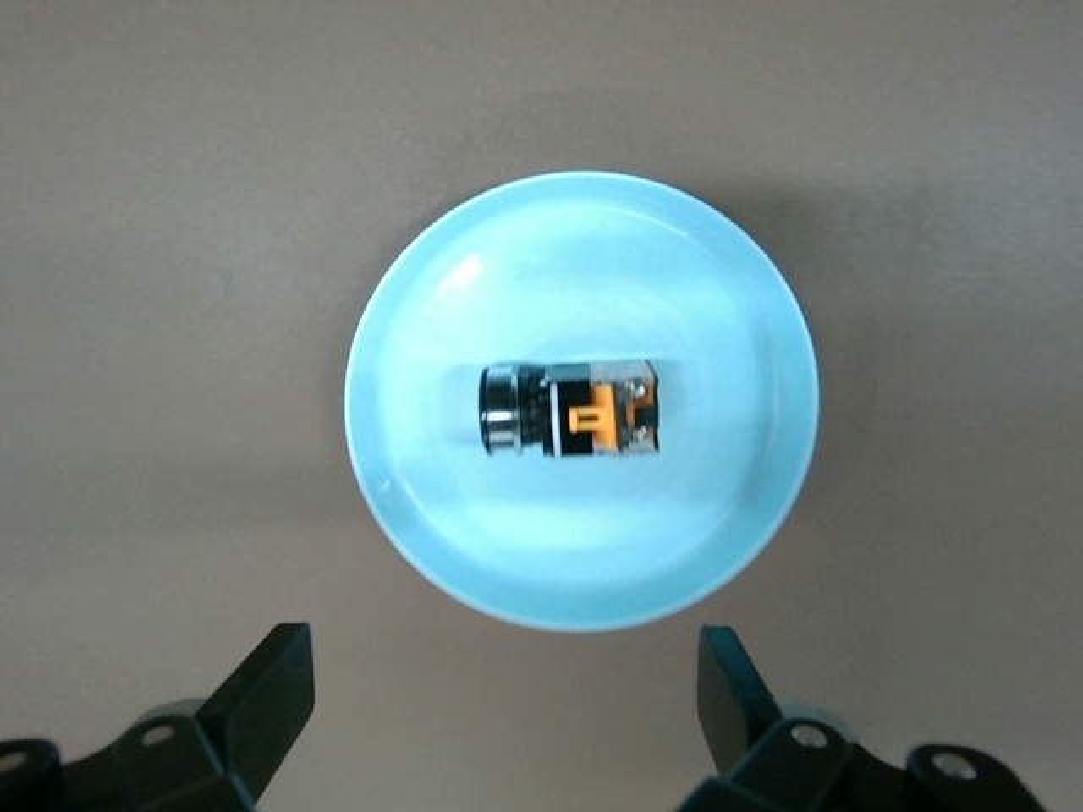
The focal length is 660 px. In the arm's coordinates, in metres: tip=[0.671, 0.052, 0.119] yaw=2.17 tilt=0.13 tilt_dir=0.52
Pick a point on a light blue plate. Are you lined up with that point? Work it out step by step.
Light blue plate: at (423, 506)
Where the gripper would land: (525, 498)
Error right in the image ≈ -0.043 m
Error up in the image ≈ -0.001 m
Image right, in the arm's axes = (cos(yaw), sin(yaw)) = (cos(2.17), sin(2.17)) = (-0.564, 0.826)
Image up, in the arm's axes = (-sin(yaw), cos(yaw)) = (-0.826, -0.564)
Move = error right * image right + error up * image up = -0.043 * (-0.564, 0.826) + (-0.001) * (-0.826, -0.564) = (0.025, -0.035) m
New position = tip + move = (0.671, 0.052) + (0.025, -0.035) = (0.696, 0.017) m
Length of the move = sqrt(0.025^2 + (-0.035)^2) = 0.043 m
Lined up (within 0.02 m)? 0.043 >= 0.02, so no
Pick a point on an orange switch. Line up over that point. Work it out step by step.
Orange switch: at (567, 410)
Where the gripper would land: (525, 498)
Error right in the image ≈ 0.018 m
Error up in the image ≈ 0.046 m
Image right, in the arm's axes = (cos(yaw), sin(yaw)) = (cos(2.17), sin(2.17)) = (-0.564, 0.826)
Image up, in the arm's axes = (-sin(yaw), cos(yaw)) = (-0.826, -0.564)
Move = error right * image right + error up * image up = 0.018 * (-0.564, 0.826) + 0.046 * (-0.826, -0.564) = (-0.048, -0.011) m
New position = tip + move = (0.671, 0.052) + (-0.048, -0.011) = (0.623, 0.041) m
Length of the move = sqrt((-0.048)^2 + (-0.011)^2) = 0.049 m
Already lined up (within 0.02 m)? 0.049 >= 0.02, so no
